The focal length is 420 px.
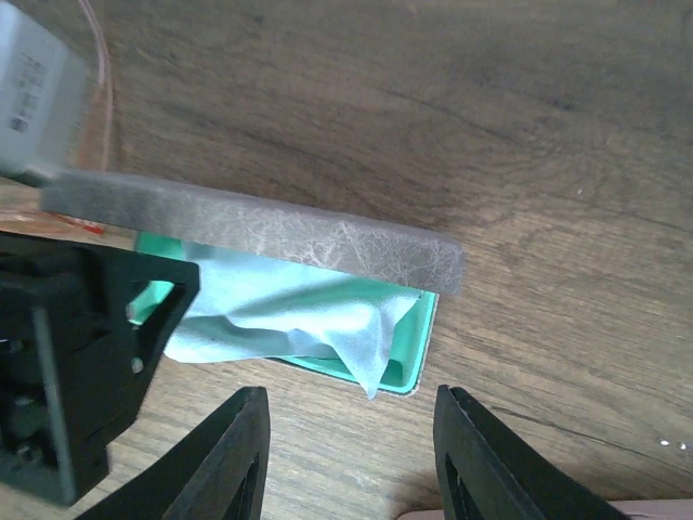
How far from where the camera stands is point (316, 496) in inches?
9.05

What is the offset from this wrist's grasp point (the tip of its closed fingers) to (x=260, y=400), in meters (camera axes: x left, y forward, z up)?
(0.021, 0.001, 0.002)

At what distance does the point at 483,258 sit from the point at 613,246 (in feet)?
0.21

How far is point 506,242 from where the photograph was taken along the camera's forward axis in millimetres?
214

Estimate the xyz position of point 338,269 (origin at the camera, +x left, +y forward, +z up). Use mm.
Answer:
(2, 143, -3)

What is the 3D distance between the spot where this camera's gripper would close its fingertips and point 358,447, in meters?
0.15

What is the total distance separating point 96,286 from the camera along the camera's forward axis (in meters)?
0.12

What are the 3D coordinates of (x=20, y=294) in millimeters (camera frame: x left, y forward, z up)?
(78, 100, -8)

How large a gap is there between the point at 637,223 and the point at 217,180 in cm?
21.9

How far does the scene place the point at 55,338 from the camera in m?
0.10

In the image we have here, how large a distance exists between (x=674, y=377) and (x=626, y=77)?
14.9 centimetres

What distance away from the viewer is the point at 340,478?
0.23 m

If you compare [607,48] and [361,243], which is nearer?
[361,243]

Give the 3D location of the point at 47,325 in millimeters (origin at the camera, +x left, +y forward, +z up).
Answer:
(71, 100, -16)

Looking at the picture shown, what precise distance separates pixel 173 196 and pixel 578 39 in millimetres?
207

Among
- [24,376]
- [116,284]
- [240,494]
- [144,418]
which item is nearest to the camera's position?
[240,494]

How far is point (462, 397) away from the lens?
86 millimetres

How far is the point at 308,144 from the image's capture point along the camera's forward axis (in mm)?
228

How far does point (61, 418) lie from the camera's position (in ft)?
0.35

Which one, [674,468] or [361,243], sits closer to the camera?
[361,243]

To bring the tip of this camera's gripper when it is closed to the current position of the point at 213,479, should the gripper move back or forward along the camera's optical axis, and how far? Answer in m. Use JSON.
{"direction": "back", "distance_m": 0.030}

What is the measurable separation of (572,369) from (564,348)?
11 millimetres

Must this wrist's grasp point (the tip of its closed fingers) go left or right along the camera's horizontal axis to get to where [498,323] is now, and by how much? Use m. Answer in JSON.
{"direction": "right", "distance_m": 0.077}

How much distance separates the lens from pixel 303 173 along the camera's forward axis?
0.23 metres

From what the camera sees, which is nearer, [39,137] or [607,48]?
[39,137]

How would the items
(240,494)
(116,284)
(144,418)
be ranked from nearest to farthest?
(240,494), (116,284), (144,418)

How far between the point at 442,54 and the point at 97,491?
1.036 feet
